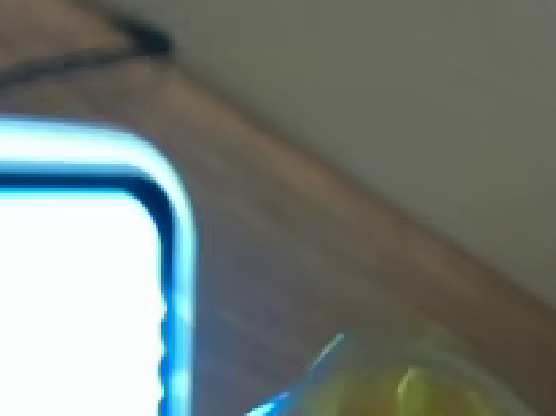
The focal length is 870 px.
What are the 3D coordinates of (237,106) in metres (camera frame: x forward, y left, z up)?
(0.368, 0.015, 0.043)

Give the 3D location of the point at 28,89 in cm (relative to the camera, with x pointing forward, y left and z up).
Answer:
(29.1, 7.9, 3.8)

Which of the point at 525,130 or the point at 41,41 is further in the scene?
the point at 525,130

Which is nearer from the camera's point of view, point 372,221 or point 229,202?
point 229,202

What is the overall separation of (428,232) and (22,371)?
31.1 centimetres

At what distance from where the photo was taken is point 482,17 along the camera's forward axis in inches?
11.97

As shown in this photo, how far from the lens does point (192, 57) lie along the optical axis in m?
0.341

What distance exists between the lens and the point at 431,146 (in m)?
0.384

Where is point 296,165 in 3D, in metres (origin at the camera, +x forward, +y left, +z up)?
(0.388, -0.009, 0.019)

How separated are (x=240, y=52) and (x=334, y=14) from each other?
1.72 inches

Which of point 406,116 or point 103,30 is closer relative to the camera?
point 103,30

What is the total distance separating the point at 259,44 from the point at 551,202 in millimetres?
179

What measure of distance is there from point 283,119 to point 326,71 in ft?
0.131

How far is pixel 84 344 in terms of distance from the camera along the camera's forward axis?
186mm

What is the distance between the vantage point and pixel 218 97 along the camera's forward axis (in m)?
0.361

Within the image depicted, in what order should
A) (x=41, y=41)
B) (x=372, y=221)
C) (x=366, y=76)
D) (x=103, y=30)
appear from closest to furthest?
(x=41, y=41)
(x=103, y=30)
(x=366, y=76)
(x=372, y=221)

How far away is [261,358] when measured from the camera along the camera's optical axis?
339mm

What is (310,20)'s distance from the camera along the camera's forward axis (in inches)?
12.39

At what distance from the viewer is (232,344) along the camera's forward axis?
0.330 metres

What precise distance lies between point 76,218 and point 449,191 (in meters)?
0.266

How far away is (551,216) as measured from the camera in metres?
0.432

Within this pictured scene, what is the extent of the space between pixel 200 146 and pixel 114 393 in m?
0.165

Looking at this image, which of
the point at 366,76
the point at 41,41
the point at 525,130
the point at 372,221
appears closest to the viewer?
the point at 41,41
